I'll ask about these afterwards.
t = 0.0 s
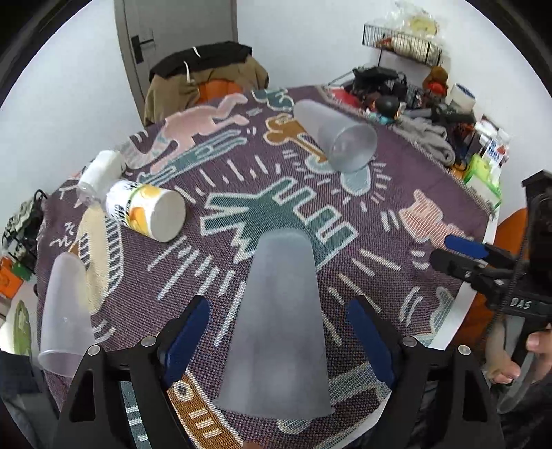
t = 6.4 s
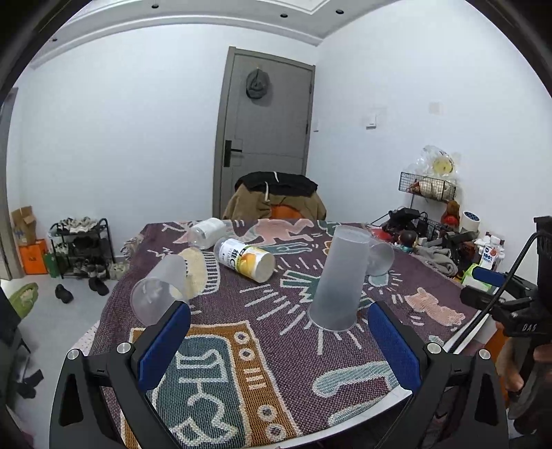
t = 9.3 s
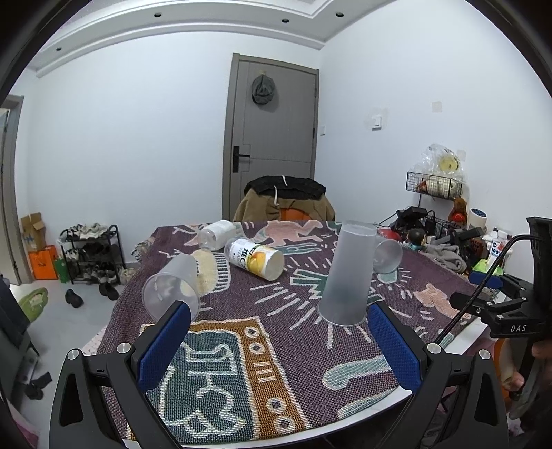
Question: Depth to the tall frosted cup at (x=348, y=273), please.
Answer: 28.6 cm

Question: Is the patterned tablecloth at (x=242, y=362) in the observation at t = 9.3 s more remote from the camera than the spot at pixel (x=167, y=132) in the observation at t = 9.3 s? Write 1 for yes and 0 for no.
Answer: 0

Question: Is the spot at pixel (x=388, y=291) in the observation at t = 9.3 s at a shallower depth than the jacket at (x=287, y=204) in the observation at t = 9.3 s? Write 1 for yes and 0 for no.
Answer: 1

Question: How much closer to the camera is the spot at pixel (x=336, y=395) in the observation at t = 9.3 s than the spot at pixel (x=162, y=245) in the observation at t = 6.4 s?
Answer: 33.2 cm

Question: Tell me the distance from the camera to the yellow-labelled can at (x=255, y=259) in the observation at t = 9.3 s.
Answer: 41.3 cm

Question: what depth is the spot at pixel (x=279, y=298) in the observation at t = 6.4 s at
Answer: 37.5 cm

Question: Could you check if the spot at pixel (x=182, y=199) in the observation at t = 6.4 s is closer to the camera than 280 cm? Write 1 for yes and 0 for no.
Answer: 1

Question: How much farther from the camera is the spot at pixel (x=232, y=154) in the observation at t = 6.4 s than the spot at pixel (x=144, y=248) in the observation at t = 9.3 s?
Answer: 118.0 cm

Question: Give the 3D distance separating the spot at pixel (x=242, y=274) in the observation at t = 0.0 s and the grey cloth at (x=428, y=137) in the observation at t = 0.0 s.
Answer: 49.3 cm

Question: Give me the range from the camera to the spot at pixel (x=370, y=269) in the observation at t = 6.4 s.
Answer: 47.4 cm

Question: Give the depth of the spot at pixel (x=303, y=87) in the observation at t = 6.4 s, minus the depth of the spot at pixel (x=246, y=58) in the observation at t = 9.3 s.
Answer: 27.7 cm

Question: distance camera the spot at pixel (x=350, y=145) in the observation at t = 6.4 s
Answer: 139.8 cm

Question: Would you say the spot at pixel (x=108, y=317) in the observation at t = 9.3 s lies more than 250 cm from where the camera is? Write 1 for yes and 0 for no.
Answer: 0

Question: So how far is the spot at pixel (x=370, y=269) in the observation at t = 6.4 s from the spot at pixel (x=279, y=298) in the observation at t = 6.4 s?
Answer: 24.2 cm

